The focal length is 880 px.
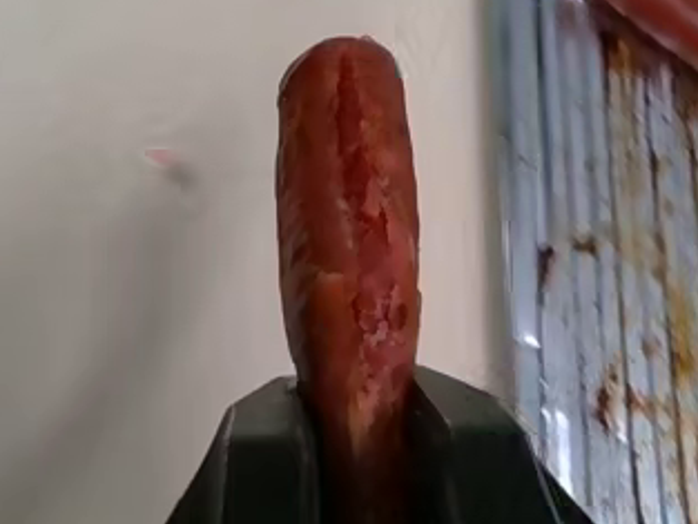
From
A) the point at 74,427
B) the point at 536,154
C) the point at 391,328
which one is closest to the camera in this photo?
the point at 391,328

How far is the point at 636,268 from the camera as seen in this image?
0.229 metres

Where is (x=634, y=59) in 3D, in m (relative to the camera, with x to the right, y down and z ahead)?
(0.077, -0.055, 0.246)

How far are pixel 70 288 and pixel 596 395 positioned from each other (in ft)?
0.414

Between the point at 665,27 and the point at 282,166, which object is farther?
the point at 665,27

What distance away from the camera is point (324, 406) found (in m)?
0.081

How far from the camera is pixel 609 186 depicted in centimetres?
23.3

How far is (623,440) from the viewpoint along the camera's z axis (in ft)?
0.695

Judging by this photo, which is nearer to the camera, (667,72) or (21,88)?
(21,88)

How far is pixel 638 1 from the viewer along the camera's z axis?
0.777 feet

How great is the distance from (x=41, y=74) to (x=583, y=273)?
13.9cm

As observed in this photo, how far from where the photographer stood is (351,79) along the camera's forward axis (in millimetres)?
95

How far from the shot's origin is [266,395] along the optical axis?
8.5cm

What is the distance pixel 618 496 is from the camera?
8.11 inches

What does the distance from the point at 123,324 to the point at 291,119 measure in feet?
0.354

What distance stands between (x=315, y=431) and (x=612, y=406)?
0.151 meters

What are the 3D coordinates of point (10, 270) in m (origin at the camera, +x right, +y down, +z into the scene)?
(-0.074, 0.002, 0.188)

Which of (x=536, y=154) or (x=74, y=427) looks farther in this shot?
(x=536, y=154)

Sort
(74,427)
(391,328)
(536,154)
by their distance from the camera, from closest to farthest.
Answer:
(391,328) < (74,427) < (536,154)

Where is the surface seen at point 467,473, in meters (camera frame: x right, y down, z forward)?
(0.009, 0.017, 0.069)

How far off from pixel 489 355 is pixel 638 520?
0.052 m

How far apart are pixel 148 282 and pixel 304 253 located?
11.6 cm

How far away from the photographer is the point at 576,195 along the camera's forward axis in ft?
0.750
